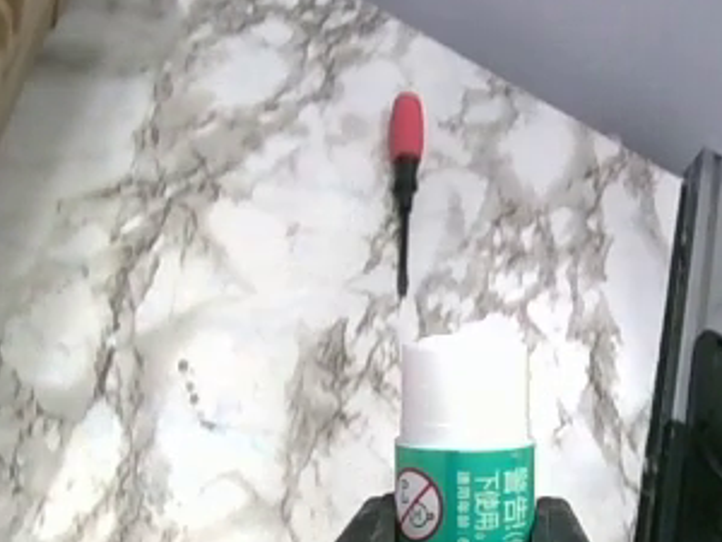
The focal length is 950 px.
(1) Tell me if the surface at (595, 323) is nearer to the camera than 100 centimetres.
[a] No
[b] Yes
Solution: [b]
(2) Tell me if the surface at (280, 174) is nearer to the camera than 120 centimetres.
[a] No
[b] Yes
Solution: [b]
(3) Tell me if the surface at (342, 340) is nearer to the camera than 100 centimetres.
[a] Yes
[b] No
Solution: [a]
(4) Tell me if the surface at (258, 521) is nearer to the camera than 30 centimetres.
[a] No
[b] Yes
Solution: [a]
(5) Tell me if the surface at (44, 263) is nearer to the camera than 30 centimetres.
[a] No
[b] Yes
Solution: [a]
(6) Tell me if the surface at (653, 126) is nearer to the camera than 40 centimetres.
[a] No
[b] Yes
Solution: [a]
